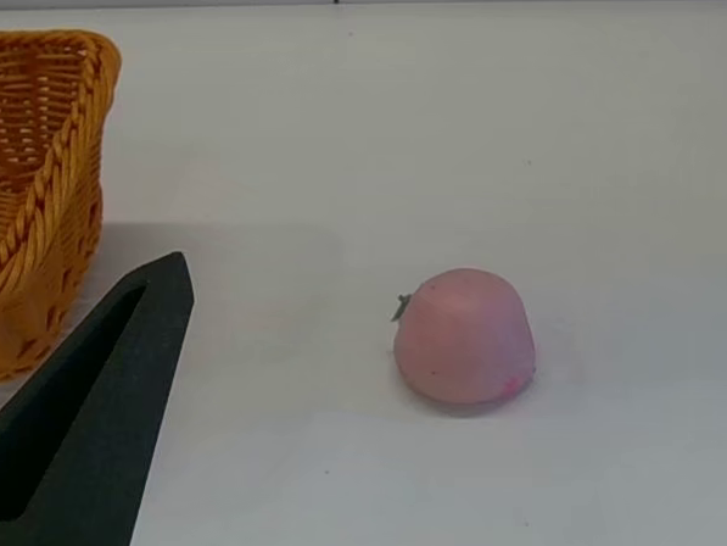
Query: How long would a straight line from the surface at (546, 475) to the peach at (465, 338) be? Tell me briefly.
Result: Approximately 6.1 centimetres.
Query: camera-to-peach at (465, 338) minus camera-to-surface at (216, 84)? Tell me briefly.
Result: Close to -27.4 centimetres.
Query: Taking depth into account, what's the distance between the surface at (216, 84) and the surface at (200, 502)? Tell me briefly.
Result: About 35.2 centimetres apart.
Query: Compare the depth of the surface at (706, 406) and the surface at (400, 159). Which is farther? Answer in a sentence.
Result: The more distant is the surface at (400, 159).
